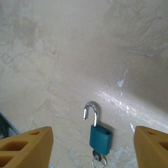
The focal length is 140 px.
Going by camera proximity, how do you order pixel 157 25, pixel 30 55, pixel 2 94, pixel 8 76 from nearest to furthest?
pixel 157 25
pixel 30 55
pixel 8 76
pixel 2 94

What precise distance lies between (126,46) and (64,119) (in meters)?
0.128

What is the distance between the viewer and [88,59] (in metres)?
0.150

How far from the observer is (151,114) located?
116 mm

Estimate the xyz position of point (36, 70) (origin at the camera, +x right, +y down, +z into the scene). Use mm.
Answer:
(-72, -21, 216)

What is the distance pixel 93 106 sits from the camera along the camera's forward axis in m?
0.152

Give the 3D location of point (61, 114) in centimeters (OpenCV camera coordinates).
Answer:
(-3.1, 4.2, 19.5)

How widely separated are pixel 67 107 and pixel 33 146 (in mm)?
116

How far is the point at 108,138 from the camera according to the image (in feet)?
0.454

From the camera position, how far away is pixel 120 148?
0.141 metres

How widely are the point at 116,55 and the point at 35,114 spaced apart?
0.180 metres

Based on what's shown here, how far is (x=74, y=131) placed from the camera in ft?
0.601

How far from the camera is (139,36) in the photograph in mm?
112

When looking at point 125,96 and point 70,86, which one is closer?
point 125,96

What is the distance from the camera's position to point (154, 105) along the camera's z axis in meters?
0.113

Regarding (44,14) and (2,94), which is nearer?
(44,14)

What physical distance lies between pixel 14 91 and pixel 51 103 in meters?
0.115
